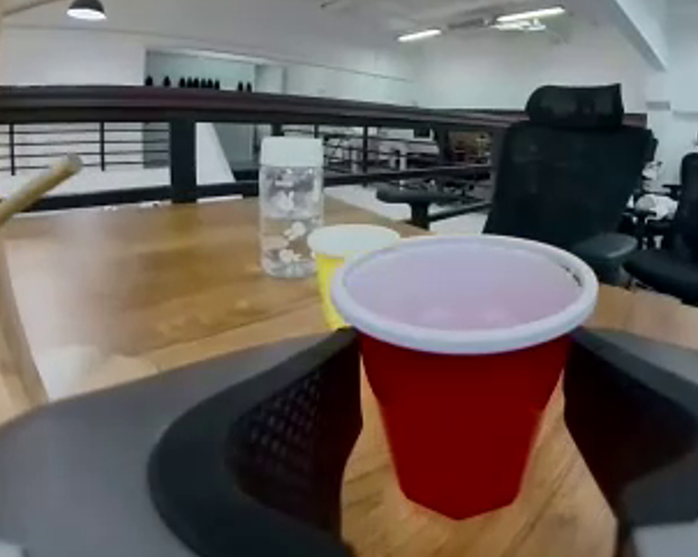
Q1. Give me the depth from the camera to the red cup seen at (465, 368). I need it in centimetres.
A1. Roughly 7.7 centimetres.

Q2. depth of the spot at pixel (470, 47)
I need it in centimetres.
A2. Close to 544.3 centimetres.

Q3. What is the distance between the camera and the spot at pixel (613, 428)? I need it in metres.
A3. I'd estimate 0.068 metres.

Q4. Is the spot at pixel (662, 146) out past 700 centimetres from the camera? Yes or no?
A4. No.

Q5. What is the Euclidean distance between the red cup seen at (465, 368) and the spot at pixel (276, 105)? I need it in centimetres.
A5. Looks like 91.7 centimetres.

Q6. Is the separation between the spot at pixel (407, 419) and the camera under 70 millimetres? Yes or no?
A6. No.

